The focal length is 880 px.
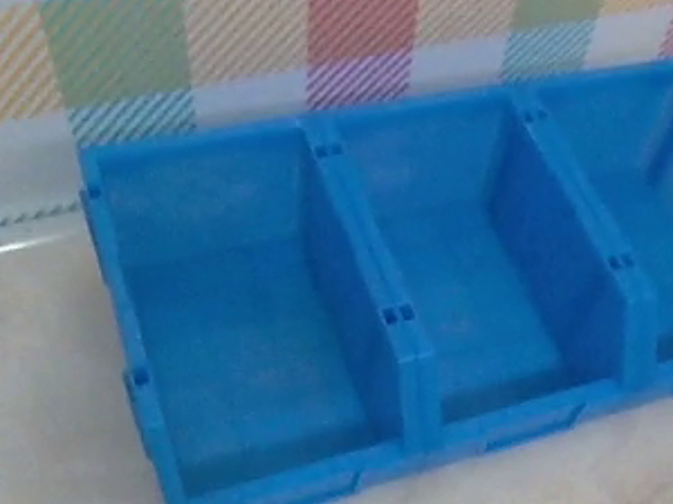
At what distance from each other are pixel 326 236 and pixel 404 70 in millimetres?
201

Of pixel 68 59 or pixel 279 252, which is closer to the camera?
pixel 68 59

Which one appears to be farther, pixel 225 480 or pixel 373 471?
pixel 225 480

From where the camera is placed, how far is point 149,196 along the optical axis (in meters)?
0.615

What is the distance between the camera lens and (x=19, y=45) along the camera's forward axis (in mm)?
606

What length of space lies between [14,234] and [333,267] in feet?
0.821

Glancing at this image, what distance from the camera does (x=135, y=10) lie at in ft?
2.012

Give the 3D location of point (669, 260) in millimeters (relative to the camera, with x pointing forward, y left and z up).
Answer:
(692, -271, -6)

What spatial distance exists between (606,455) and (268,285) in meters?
0.272

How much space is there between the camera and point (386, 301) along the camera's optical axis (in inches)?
20.49

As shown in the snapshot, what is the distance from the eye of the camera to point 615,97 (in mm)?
672

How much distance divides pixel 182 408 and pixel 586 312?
277mm

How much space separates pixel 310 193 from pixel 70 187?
20.0 cm

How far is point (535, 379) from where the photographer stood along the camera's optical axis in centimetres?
61.7

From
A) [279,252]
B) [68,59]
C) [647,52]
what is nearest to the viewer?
[68,59]

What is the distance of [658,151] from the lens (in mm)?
719

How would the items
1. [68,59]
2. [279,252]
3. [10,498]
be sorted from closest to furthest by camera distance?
1. [10,498]
2. [68,59]
3. [279,252]

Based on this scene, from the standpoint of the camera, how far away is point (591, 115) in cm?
67.9

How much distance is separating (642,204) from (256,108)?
0.326 metres

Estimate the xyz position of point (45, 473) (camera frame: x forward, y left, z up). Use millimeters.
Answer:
(566, 179, -140)

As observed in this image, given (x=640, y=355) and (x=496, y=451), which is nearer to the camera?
(x=640, y=355)

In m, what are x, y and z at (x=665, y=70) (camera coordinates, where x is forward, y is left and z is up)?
(0.666, -0.253, 0.140)

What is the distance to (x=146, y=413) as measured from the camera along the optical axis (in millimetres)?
473
